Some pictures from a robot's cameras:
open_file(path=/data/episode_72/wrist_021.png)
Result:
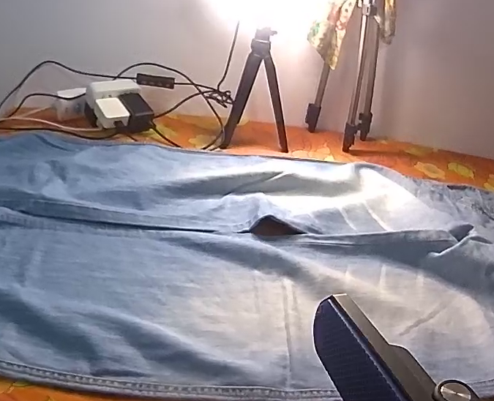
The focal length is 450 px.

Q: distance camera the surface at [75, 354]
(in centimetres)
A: 34.3 cm
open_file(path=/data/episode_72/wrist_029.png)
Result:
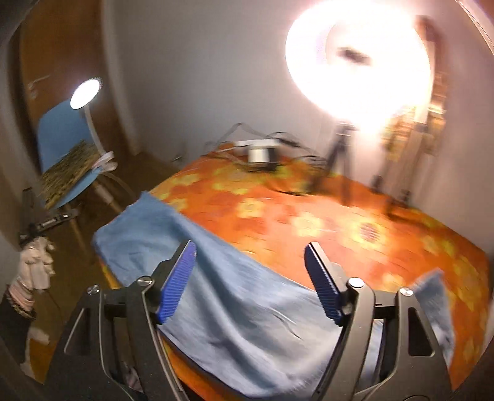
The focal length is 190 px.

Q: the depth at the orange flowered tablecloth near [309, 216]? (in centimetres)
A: 44.5 cm
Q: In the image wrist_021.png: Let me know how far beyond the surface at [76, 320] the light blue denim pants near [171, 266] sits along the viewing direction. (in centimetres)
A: 10.0 cm
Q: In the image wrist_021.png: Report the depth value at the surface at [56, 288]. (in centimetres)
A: 40.6 cm
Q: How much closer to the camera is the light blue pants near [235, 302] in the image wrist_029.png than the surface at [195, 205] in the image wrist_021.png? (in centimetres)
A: 28.8 cm
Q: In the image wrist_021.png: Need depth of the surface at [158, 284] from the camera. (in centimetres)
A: 44.4 cm
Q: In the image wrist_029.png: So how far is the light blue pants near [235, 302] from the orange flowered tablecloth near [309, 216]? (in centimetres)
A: 26.7 cm
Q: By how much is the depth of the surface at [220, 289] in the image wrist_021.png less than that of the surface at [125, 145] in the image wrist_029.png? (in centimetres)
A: 99.3 cm
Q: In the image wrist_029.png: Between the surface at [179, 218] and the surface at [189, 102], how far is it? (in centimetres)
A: 64.0 cm
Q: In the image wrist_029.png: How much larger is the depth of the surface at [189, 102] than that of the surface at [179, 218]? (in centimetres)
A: 37.6 cm
